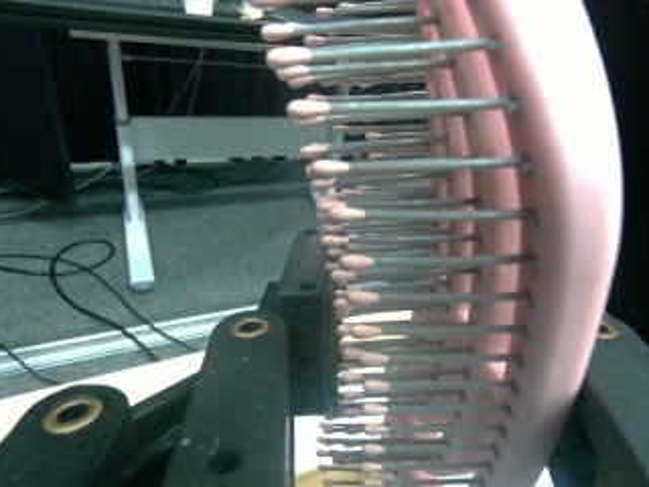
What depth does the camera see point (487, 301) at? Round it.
Roughly 6 centimetres
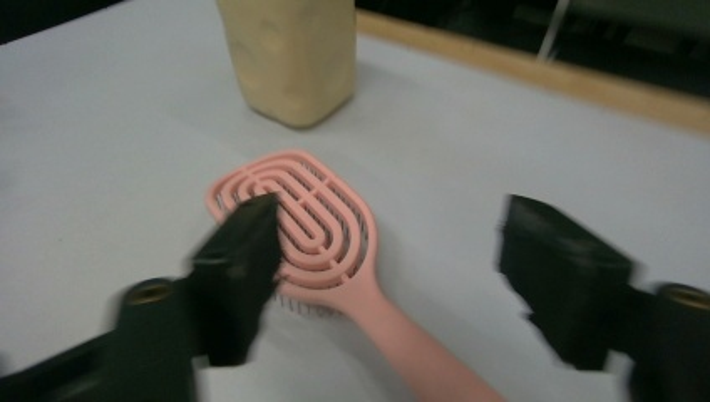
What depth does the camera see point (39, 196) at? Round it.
Roughly 26 centimetres
